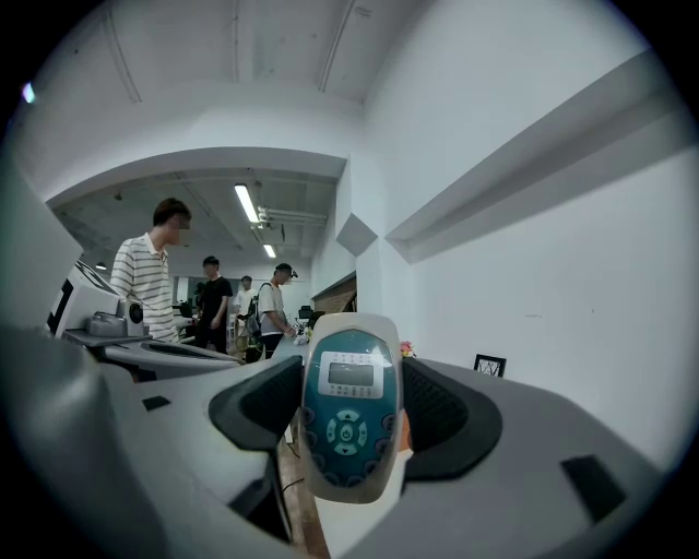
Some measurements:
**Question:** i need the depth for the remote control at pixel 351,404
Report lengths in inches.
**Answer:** about 2.8 inches

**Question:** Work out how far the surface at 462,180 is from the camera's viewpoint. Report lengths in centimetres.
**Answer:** about 42.3 centimetres

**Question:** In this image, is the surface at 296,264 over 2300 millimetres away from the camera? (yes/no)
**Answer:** yes

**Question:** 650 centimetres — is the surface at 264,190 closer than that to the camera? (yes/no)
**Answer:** yes

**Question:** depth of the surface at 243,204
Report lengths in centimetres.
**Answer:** about 245.9 centimetres

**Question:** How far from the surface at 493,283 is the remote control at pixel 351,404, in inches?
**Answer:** about 24.4 inches

